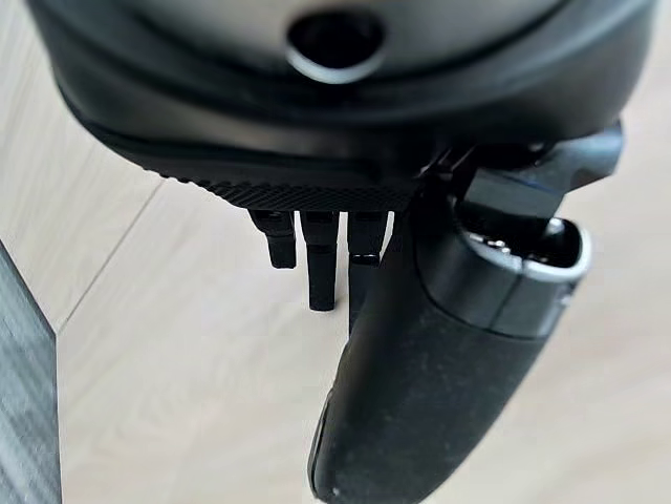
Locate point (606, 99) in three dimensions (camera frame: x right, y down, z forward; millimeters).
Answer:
(42, -27, 52)

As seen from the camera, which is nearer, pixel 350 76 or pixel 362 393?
pixel 350 76

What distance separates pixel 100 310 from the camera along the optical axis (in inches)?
15.83

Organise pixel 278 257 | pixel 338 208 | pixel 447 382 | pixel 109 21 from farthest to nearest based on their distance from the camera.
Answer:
pixel 278 257 → pixel 338 208 → pixel 447 382 → pixel 109 21

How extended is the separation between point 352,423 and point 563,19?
0.283 feet

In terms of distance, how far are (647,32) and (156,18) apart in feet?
0.294

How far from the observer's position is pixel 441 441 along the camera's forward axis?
0.238ft

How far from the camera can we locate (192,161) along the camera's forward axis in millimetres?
61

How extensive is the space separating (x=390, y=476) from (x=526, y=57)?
0.094 metres

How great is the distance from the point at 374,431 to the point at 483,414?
25mm

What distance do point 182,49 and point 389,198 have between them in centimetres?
5.1

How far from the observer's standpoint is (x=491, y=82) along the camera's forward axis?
0.156 ft

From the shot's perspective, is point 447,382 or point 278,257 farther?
point 278,257

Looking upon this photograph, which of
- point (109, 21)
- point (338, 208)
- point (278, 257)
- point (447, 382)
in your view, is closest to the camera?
point (109, 21)

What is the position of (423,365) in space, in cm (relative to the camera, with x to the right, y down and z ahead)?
(1.5, 2.1, 6.6)

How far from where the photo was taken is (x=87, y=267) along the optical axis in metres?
0.414

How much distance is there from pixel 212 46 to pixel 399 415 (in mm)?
78

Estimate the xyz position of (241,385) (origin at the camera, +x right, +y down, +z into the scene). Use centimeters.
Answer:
(-9.3, 10.4, 27.2)

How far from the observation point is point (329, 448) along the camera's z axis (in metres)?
0.091

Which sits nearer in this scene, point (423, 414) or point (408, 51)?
point (408, 51)

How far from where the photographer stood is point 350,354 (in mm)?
84

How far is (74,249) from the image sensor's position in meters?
0.427

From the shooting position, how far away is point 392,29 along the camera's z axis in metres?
0.045
